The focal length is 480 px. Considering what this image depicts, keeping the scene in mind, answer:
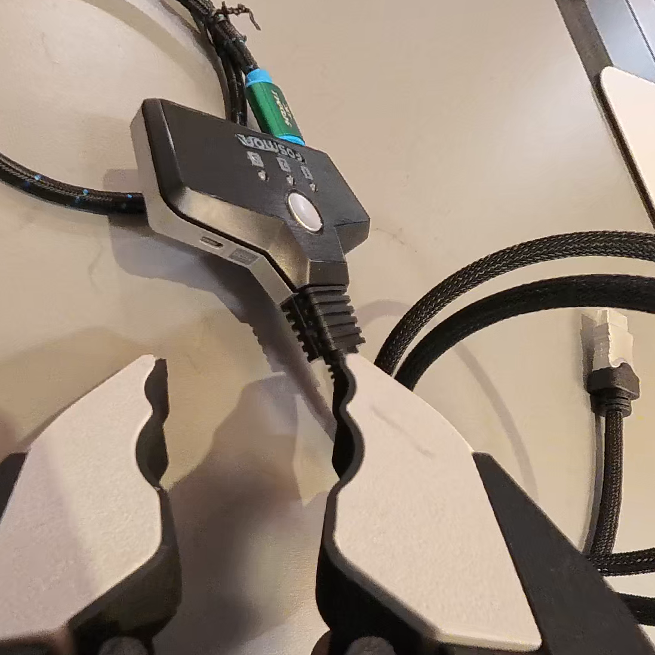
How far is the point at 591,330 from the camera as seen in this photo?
0.956 feet

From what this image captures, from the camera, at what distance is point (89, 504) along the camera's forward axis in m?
0.072

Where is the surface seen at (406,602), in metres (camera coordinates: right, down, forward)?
(0.010, 0.038, 0.063)

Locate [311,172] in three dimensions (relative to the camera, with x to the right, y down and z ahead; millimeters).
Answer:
(-8, -53, 182)

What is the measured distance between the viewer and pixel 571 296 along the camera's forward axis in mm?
129

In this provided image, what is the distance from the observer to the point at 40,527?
66 millimetres

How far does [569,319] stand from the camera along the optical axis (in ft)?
0.929

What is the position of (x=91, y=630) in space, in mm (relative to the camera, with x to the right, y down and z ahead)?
(-32, 41, 55)

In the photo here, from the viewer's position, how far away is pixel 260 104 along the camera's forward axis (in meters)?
0.195

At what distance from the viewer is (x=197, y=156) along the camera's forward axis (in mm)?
138

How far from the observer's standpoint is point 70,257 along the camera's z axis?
0.484 feet

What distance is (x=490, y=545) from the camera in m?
0.075
